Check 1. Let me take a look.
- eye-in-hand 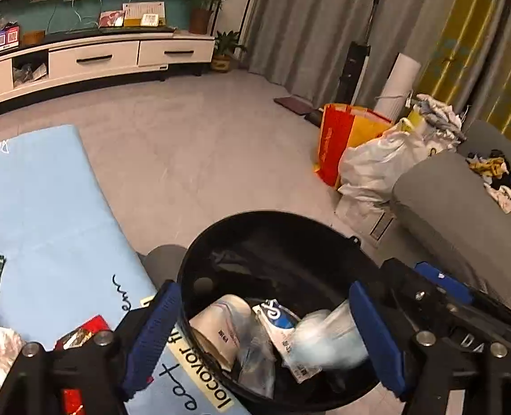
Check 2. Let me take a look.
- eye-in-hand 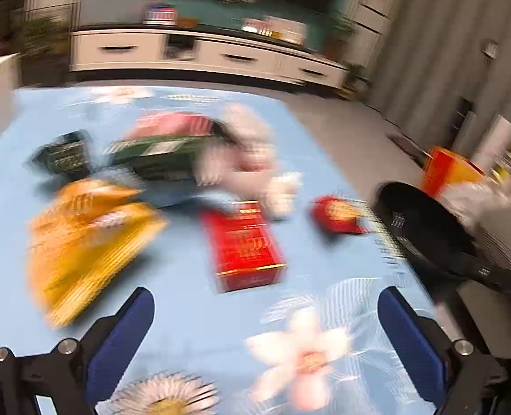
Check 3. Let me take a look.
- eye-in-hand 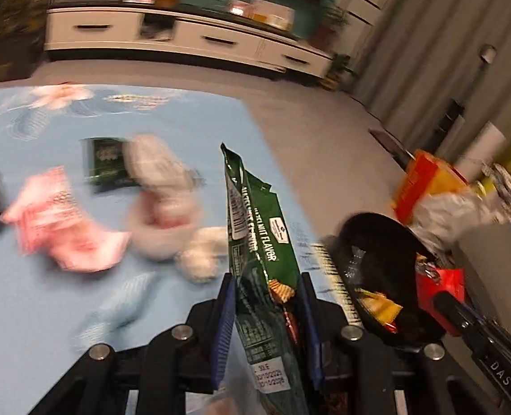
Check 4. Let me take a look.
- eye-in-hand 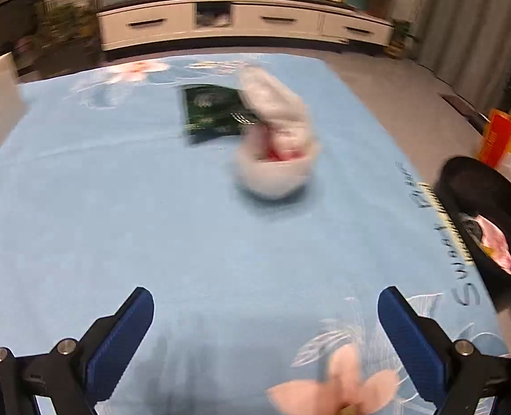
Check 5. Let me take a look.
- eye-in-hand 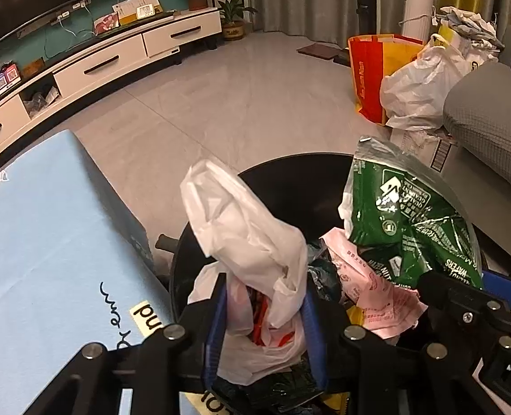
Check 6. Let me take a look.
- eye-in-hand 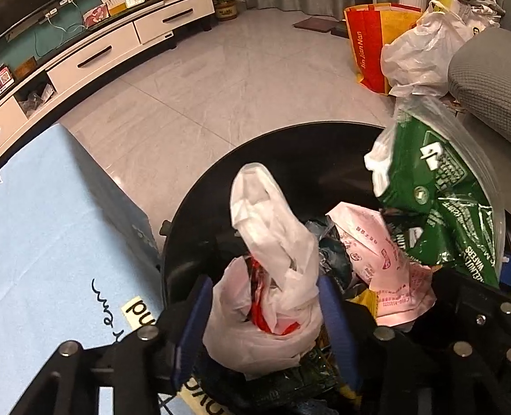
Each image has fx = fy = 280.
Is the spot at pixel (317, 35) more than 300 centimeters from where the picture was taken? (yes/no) no
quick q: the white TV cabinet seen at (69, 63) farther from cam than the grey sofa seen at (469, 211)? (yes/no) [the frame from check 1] yes
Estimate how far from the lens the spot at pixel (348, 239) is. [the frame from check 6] 24.5 centimeters
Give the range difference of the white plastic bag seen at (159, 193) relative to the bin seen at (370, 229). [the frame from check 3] -21.0 centimeters
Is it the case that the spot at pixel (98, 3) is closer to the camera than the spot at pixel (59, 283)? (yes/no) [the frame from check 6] no
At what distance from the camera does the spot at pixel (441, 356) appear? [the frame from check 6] 6.0 centimeters
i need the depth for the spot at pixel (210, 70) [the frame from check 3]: 170.9 centimeters
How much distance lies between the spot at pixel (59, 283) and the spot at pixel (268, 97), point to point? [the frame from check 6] 100.6 centimeters
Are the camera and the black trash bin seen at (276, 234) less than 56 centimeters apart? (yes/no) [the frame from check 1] yes
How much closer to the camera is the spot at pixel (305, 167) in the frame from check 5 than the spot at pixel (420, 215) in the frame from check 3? 73.8 centimeters
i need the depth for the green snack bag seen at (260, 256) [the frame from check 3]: 11.1 centimeters
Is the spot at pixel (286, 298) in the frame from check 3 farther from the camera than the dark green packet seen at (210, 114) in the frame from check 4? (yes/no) no
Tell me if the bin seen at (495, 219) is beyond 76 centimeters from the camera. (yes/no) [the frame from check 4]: no
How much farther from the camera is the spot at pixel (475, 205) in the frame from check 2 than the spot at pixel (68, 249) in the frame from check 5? 63.6 centimeters
